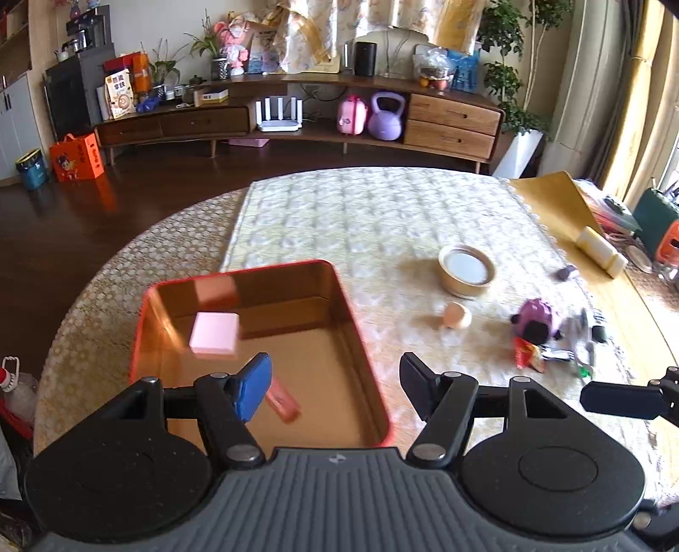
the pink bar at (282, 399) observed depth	263 millimetres
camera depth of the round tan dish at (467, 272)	368 millimetres
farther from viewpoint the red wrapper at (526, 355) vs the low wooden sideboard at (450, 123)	the low wooden sideboard
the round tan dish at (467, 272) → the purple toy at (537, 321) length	108 millimetres
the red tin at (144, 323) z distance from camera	245 millimetres
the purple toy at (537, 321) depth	295 millimetres
